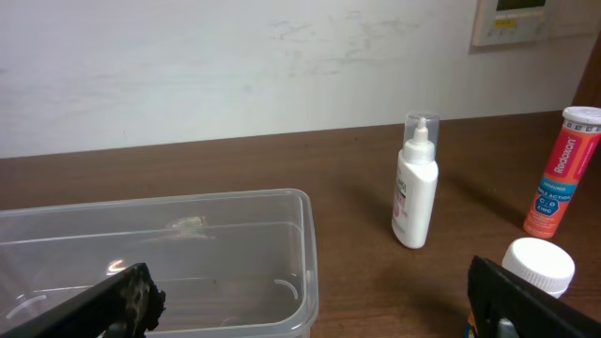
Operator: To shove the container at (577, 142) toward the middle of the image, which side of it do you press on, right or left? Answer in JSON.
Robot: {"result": "right"}
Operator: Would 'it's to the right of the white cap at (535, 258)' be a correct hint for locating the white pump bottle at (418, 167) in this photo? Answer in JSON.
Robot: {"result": "no"}
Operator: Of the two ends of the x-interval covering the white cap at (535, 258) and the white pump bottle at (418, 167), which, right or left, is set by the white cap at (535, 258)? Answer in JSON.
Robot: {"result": "right"}
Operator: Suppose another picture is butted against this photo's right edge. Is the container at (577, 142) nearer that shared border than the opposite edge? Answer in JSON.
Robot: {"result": "yes"}
